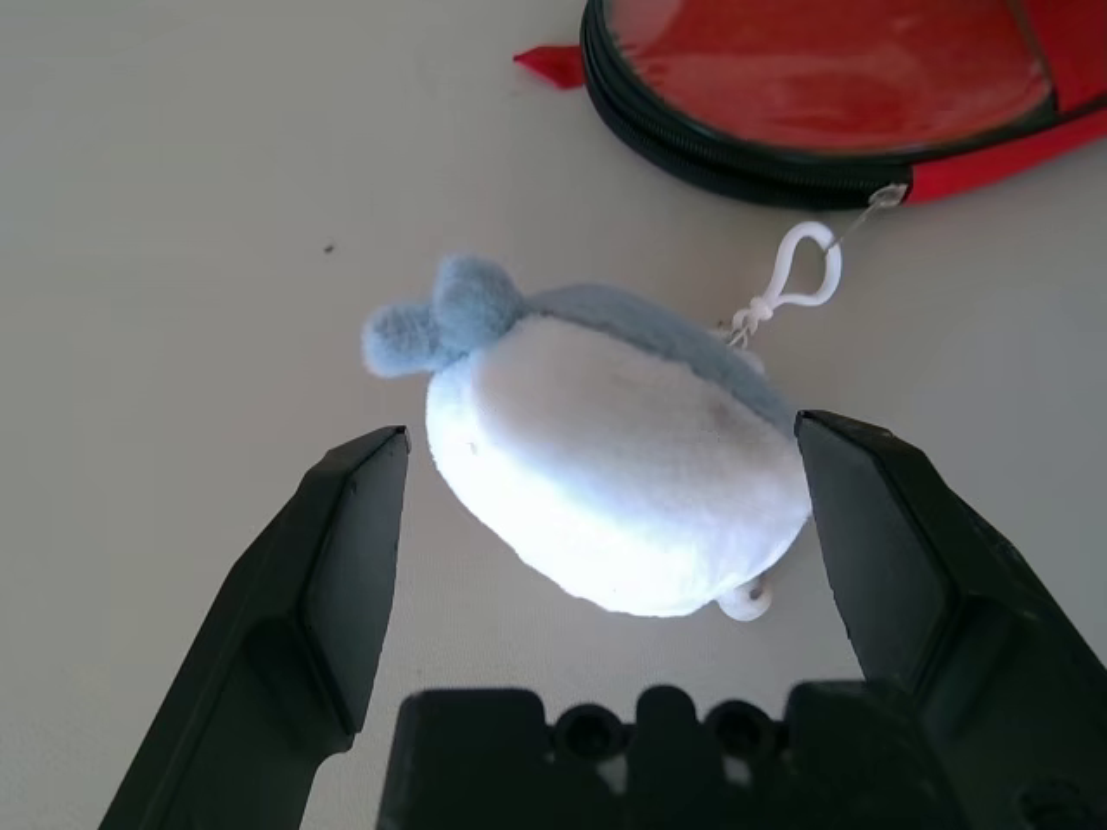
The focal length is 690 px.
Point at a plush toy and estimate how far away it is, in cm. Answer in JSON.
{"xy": [601, 431], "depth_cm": 13.0}
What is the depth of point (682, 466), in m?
0.13
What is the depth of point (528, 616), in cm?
18.3
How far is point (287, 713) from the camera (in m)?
0.08
